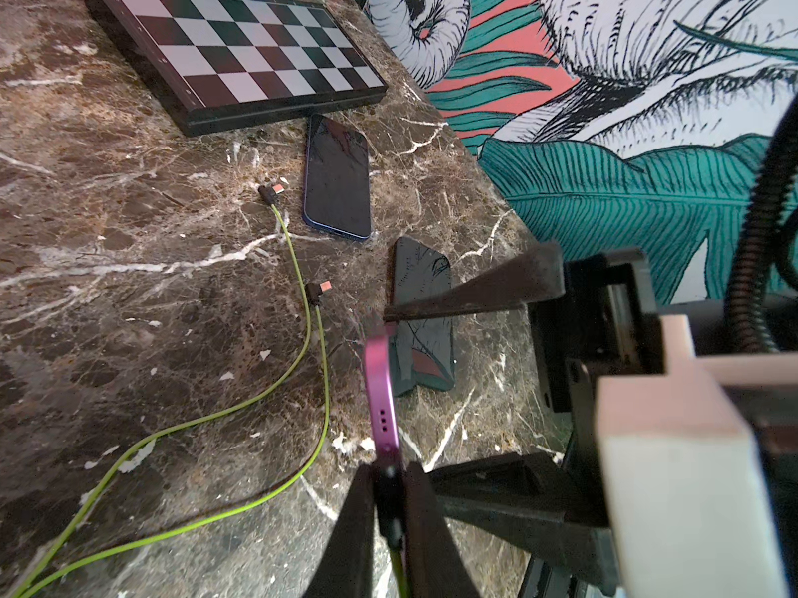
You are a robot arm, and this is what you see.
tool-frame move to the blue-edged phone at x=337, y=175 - 0.05 m left, 0.03 m up and 0.30 m forward
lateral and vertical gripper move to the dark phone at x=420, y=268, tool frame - 0.03 m right and 0.05 m down
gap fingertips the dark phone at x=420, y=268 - 0.28 m
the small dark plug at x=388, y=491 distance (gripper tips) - 0.01 m
